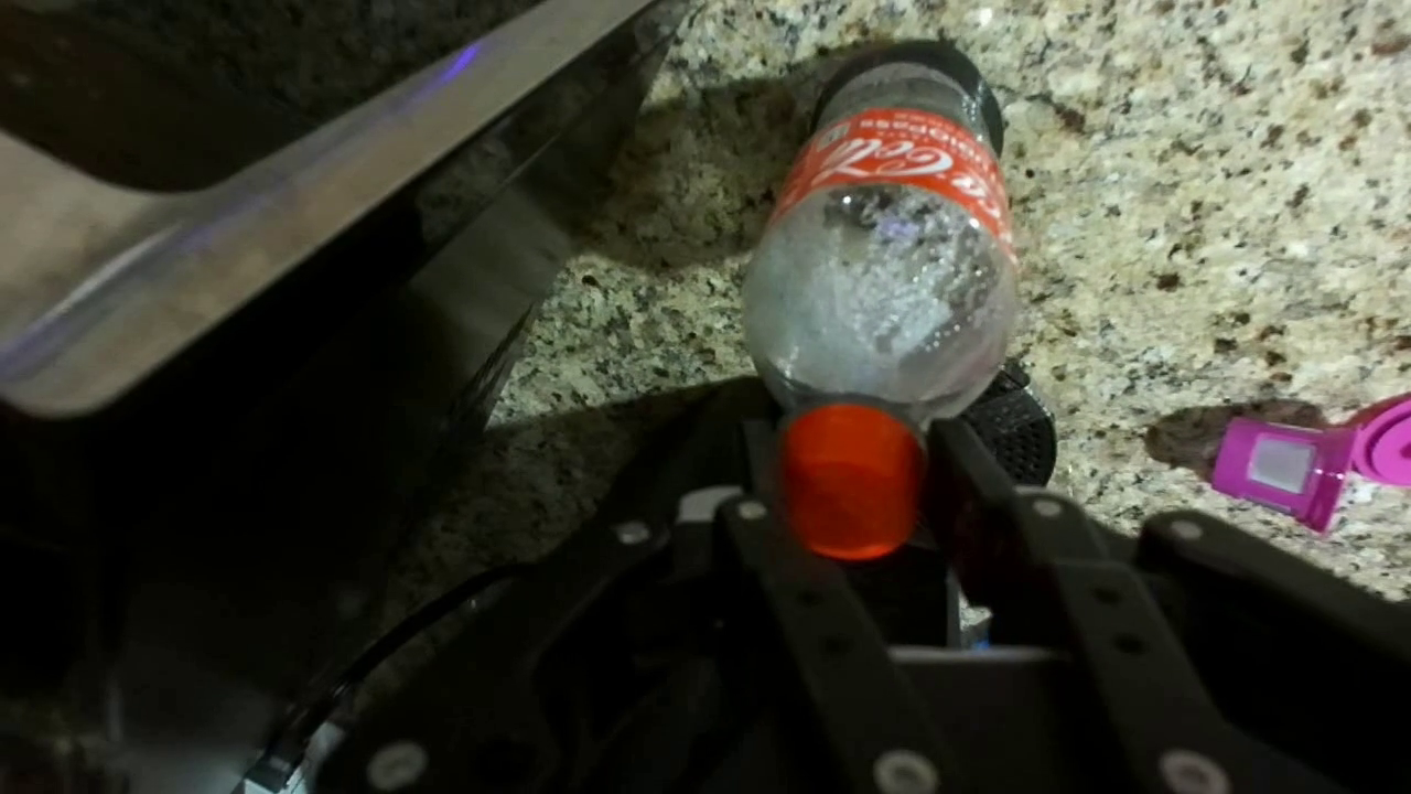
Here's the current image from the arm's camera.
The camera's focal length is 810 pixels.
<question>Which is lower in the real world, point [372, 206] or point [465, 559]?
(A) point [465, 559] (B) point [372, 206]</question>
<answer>A</answer>
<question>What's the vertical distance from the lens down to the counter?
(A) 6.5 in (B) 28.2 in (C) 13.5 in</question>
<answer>C</answer>
